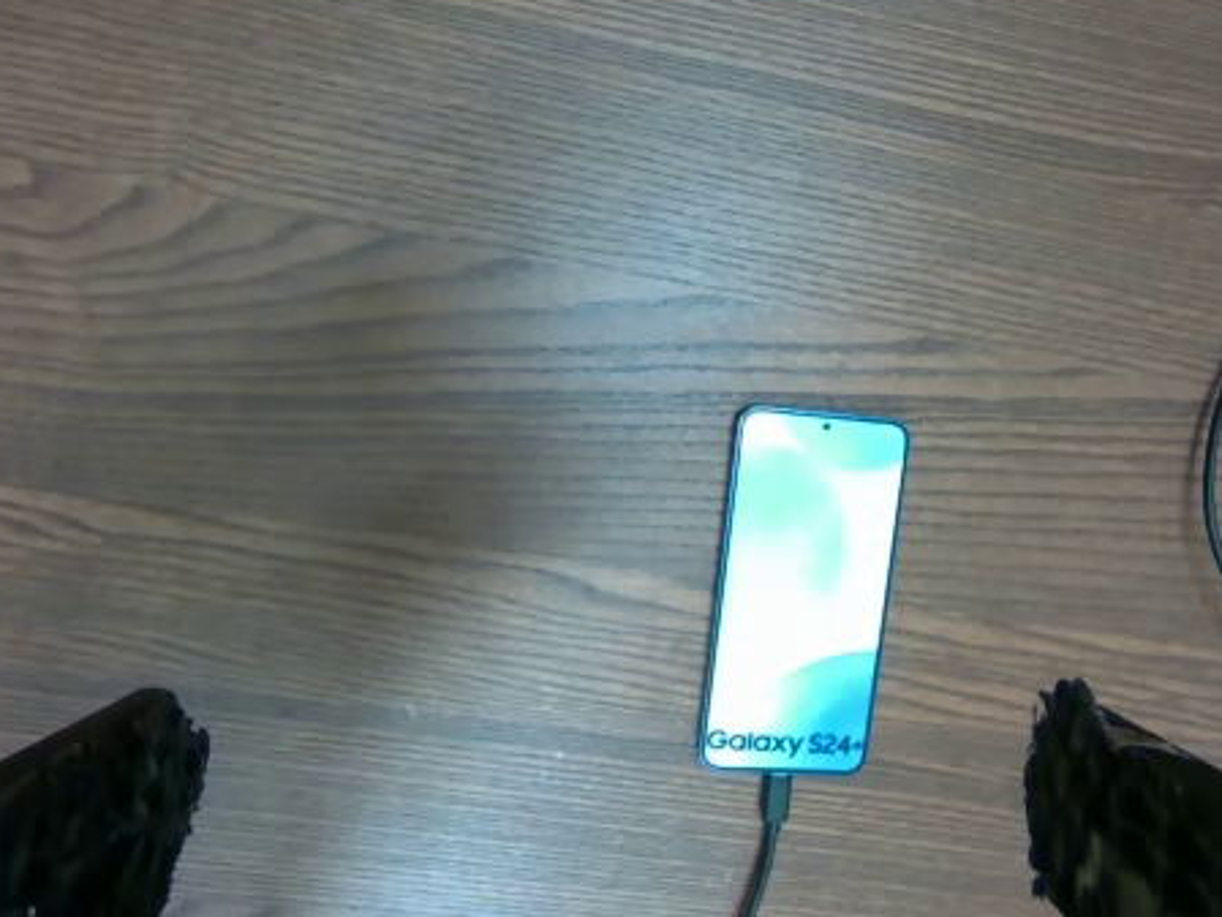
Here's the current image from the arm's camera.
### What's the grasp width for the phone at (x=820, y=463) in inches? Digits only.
2.9

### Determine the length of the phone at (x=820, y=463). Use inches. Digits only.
6.2

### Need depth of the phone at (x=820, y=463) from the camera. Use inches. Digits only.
14.7

